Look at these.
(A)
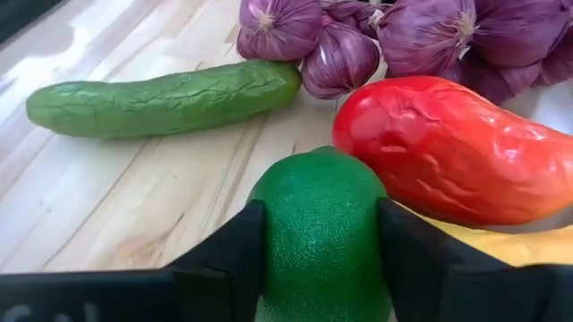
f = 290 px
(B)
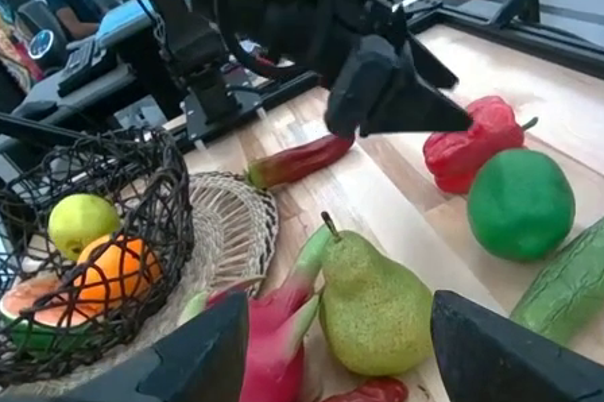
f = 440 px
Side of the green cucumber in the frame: right.
